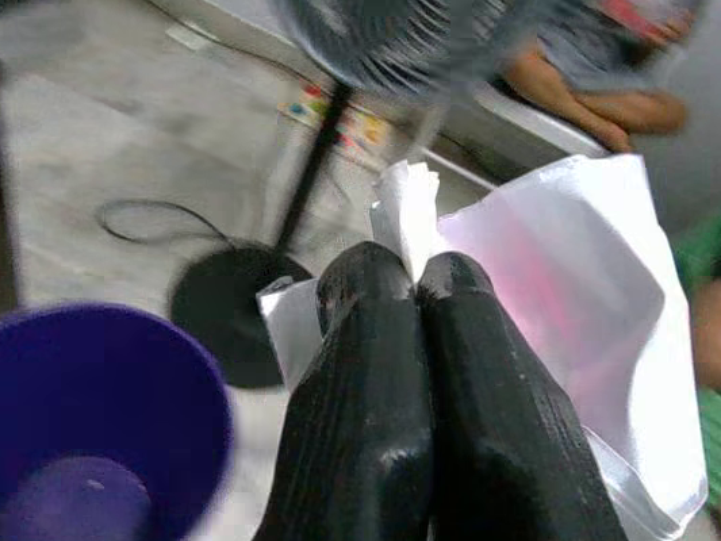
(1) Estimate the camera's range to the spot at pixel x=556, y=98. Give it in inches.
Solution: About 39.3 inches.
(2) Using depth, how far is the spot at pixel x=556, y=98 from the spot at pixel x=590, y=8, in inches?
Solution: Looks like 7.4 inches.
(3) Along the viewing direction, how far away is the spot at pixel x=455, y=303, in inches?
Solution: I'd estimate 2.9 inches.
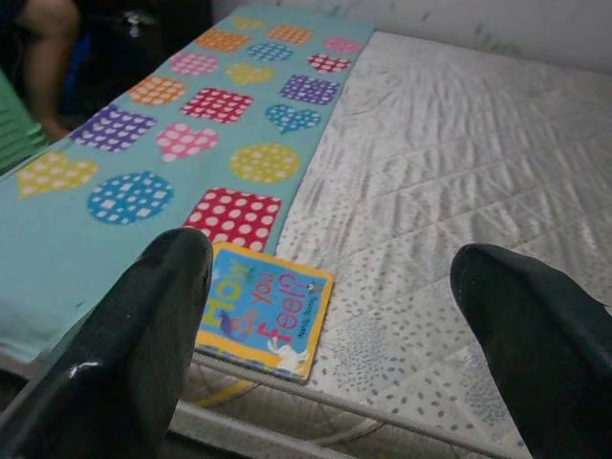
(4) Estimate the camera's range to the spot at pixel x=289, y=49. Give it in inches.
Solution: About 45.3 inches.
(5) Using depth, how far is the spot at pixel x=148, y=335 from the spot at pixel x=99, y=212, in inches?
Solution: Looks like 24.8 inches.
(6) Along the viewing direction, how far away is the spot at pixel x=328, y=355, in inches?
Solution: I'd estimate 19.0 inches.
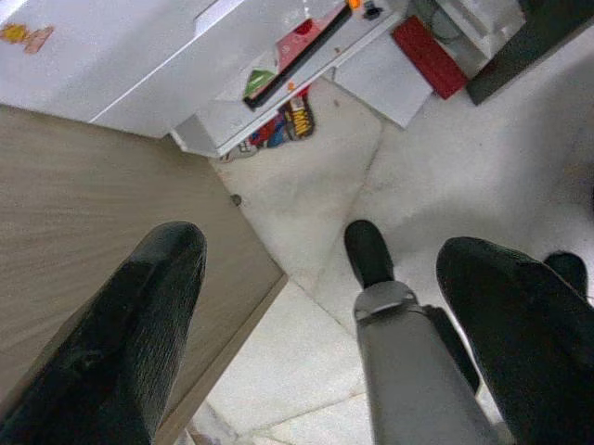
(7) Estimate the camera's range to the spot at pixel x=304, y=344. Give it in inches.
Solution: About 27.1 inches.
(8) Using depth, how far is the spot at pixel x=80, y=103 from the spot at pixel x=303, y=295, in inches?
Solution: Looks like 18.7 inches.
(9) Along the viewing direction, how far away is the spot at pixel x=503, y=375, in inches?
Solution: I'd estimate 3.0 inches.
